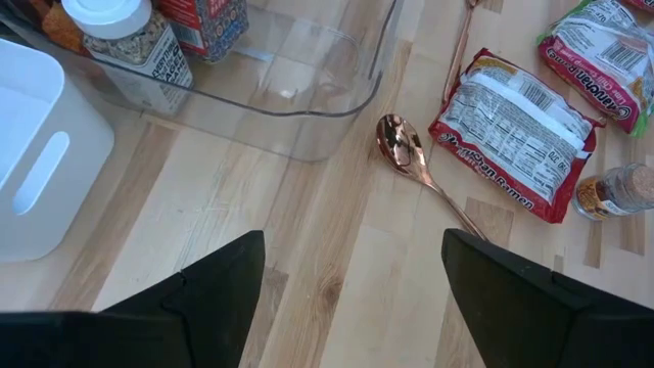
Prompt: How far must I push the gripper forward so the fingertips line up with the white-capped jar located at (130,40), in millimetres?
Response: 128 millimetres.

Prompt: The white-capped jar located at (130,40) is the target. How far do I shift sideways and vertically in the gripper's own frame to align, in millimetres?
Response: Left by 135 millimetres; up by 72 millimetres.

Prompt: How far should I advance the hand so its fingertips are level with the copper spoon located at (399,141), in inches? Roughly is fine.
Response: 7 inches.

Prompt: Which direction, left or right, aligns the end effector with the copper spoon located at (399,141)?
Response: Right.

